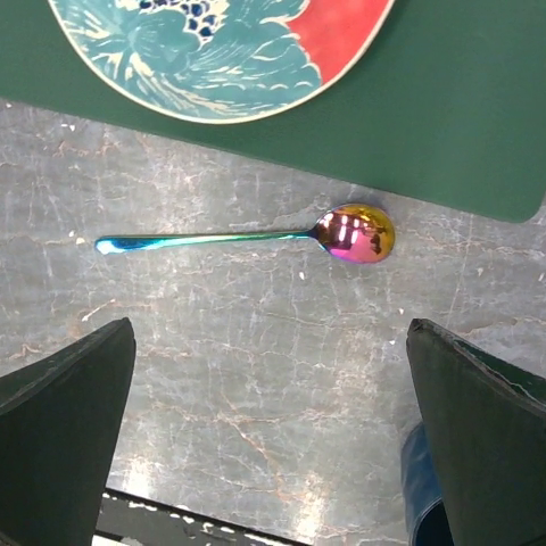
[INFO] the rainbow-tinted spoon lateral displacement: 5.0cm to the right
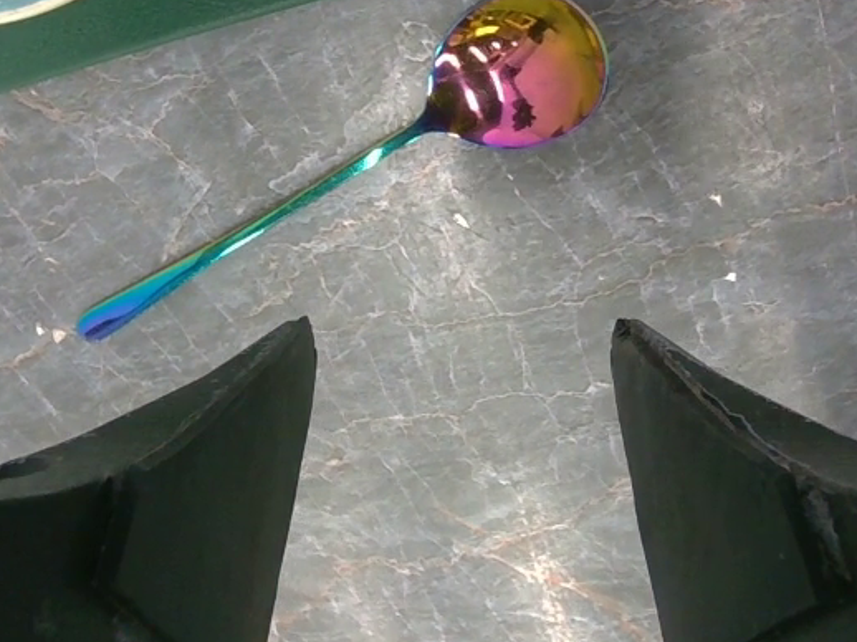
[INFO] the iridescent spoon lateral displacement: 1.2cm to the right
